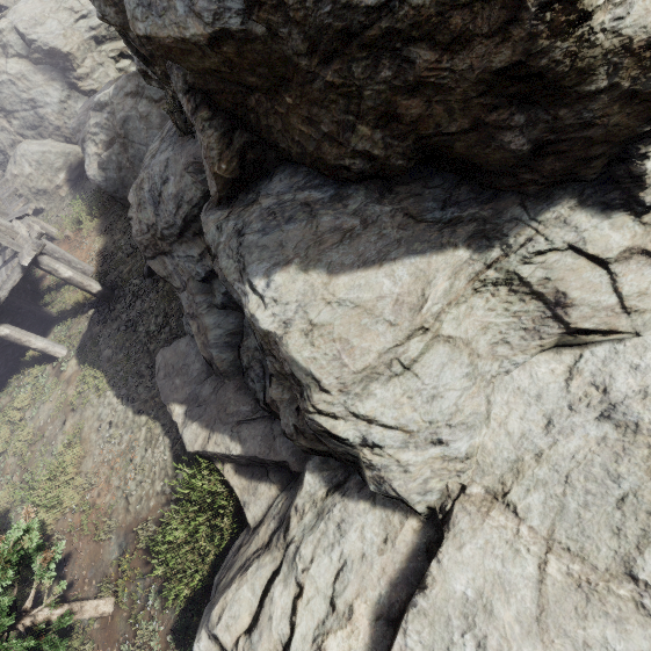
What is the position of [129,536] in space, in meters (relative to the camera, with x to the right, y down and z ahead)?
(-3.80, 4.08, 7.41)

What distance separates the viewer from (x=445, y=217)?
3825mm

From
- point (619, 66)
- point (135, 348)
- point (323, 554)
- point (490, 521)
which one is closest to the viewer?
point (619, 66)

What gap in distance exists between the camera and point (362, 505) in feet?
13.7

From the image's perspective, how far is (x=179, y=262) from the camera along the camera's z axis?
724 cm

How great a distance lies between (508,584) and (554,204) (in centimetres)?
341

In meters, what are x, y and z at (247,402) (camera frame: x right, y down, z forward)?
(-1.28, 1.25, 6.21)

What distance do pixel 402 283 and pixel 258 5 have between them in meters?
2.58

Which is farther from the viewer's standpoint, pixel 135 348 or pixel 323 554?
pixel 135 348

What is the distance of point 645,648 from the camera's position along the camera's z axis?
2734 mm

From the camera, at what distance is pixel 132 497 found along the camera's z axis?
307 inches

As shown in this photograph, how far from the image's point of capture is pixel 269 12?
2.69m

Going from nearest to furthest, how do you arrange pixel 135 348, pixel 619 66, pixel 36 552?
1. pixel 619 66
2. pixel 36 552
3. pixel 135 348

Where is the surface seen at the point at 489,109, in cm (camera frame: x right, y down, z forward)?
(123, -163, 272)

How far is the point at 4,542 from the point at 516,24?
7654 mm

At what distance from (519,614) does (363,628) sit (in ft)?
4.72

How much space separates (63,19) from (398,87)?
2132 centimetres

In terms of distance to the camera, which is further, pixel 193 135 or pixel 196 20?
pixel 193 135

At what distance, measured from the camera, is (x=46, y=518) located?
8419 mm

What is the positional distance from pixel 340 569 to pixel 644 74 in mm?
4962

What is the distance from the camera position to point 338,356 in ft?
12.3

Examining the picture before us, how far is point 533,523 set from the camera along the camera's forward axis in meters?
3.29
